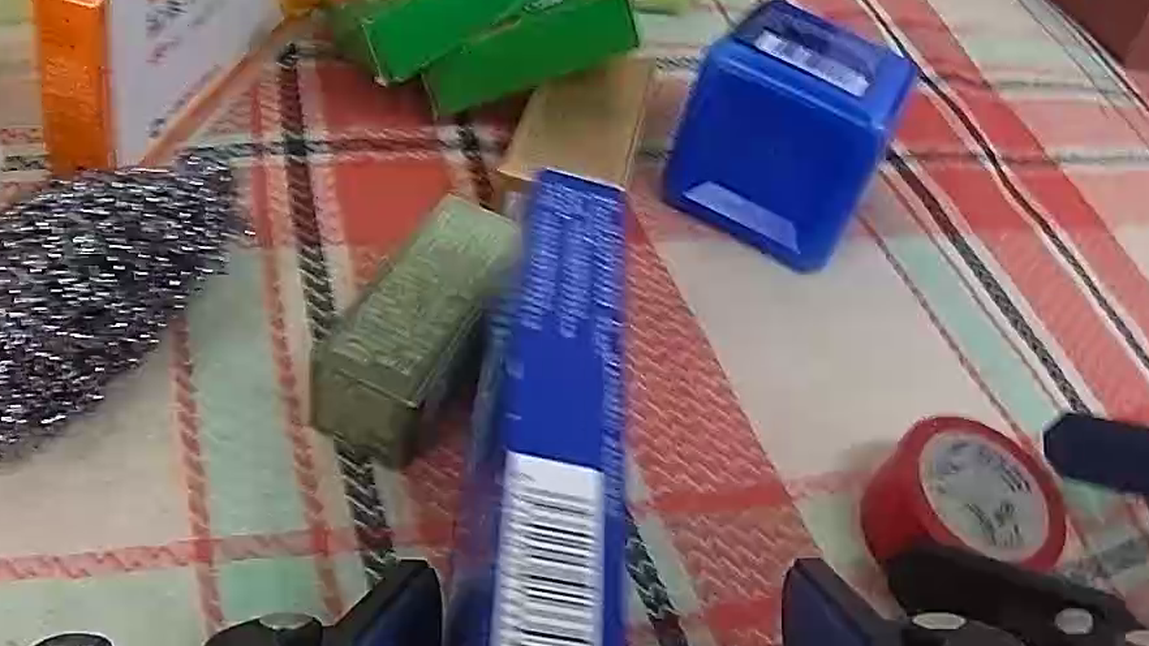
If this photo were placed immediately to the right of another photo, would the blue box at (795,106) be closer to the join than to this photo's outer edge?
no
Which side of centre would the blue box at (795,106) appear on in a copy of this photo wrongly mirrored left-to-right twice, left or right?
right
